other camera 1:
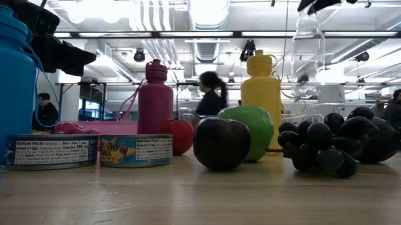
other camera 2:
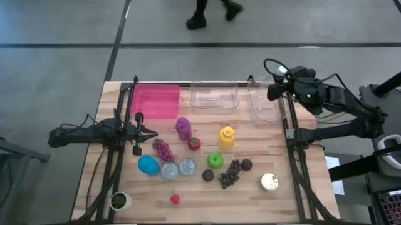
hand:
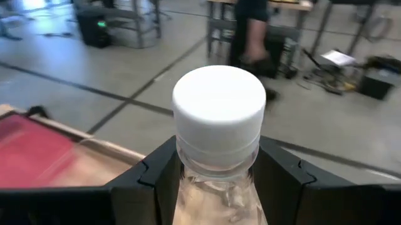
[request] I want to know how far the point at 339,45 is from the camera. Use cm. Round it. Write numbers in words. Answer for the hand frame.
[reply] Three hundred forty-five centimetres
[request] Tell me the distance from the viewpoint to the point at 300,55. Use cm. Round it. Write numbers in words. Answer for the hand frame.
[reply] Three hundred fifteen centimetres
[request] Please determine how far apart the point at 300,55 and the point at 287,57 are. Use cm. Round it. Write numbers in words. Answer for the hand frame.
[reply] Fifty-three centimetres
